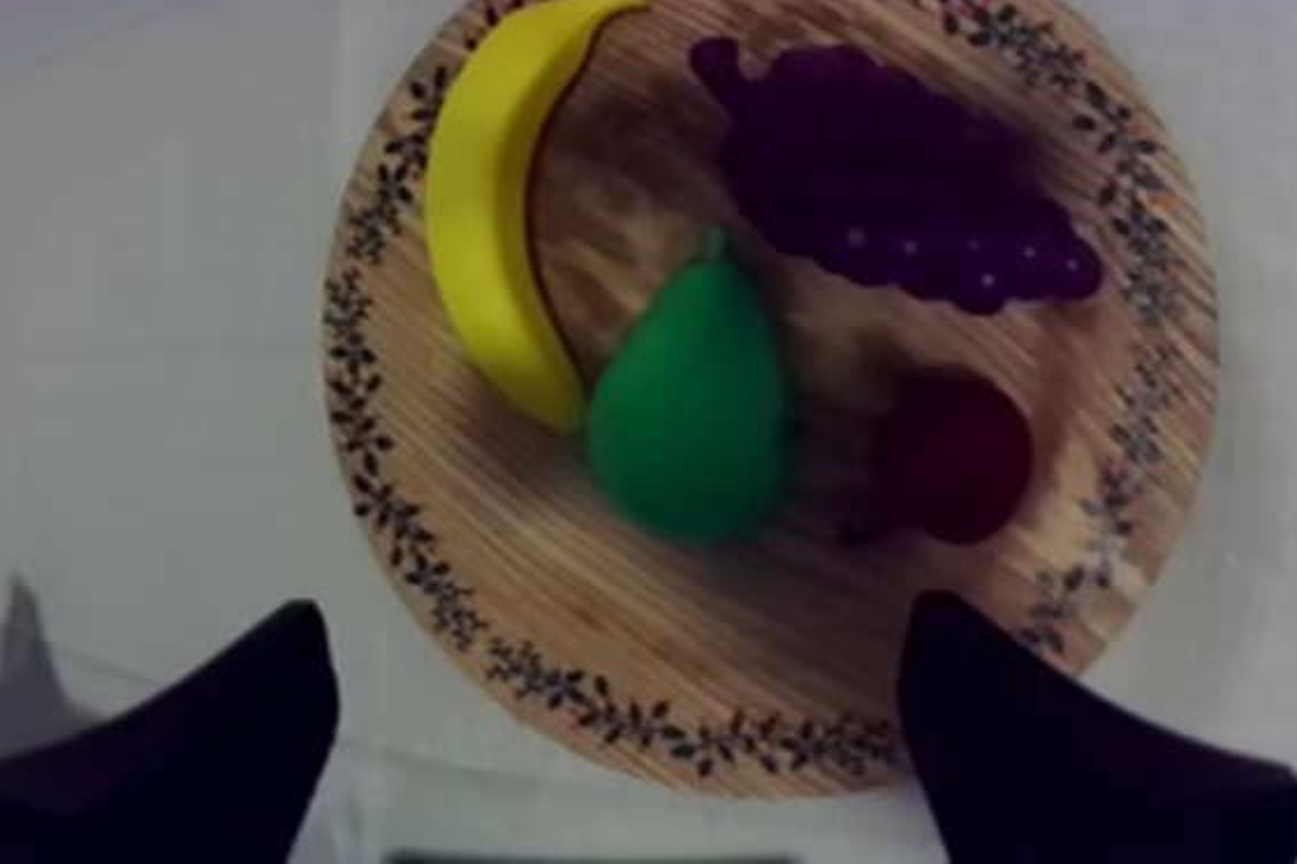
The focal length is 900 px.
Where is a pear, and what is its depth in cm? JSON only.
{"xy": [689, 418], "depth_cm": 24.0}
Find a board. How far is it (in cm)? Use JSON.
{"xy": [777, 624], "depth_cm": 29.0}
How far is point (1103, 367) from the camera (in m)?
0.25
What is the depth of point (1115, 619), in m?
0.25
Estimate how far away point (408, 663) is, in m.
0.34
